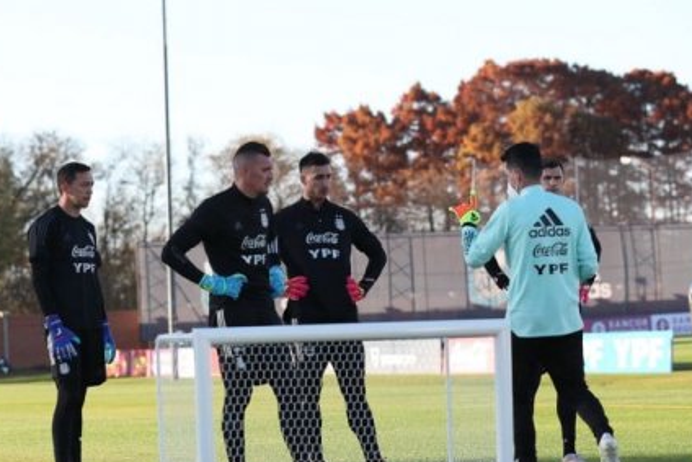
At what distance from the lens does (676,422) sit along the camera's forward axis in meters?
19.4

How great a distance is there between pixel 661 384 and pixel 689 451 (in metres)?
16.7

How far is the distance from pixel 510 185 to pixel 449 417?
5.06 feet

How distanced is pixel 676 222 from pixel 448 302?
29.8ft

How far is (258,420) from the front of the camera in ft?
42.1

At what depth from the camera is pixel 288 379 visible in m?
10.6

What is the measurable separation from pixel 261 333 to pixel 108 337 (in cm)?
339

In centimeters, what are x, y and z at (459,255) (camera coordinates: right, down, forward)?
(431, 93, 6704)

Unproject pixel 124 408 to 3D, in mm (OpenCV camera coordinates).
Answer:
(-3667, 2951, 29143)

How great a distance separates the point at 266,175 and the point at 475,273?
54.9m

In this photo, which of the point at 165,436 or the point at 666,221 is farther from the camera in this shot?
the point at 666,221

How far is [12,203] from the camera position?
66.9 meters

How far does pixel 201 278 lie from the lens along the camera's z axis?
11.0 metres

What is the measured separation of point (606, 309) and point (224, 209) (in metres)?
56.4

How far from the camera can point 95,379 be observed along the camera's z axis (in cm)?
1267

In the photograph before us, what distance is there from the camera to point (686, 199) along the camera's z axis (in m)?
66.0

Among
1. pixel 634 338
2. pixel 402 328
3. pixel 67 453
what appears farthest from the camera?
pixel 634 338

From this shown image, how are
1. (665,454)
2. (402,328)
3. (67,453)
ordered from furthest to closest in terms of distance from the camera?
1. (665,454)
2. (67,453)
3. (402,328)

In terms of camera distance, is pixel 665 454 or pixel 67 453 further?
pixel 665 454

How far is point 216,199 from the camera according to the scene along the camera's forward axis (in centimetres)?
1120

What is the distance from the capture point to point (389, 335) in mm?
9763

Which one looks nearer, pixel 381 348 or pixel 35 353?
pixel 381 348

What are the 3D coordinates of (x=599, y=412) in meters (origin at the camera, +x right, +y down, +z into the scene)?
(1.58, 1.13, 11.01)
